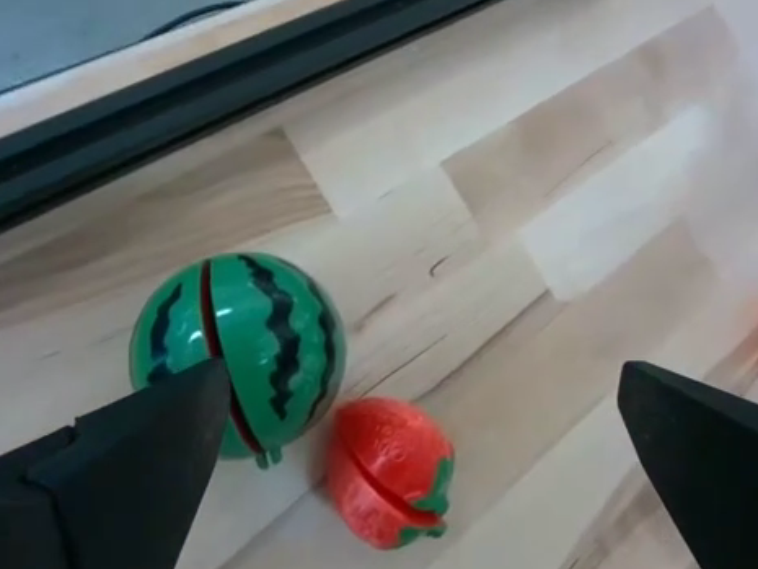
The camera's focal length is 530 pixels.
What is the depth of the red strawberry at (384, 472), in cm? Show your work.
Real span ≈ 4.4 cm
Edges: (323, 472), (452, 472)
Apparent span = 452 - 323 = 129 px
Distance from the camera = focal length · real span / apparent span = 530 · 4.4 / 129 = 18.1 cm
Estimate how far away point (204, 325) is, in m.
0.137
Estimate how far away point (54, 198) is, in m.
0.176
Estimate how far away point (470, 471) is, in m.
0.216
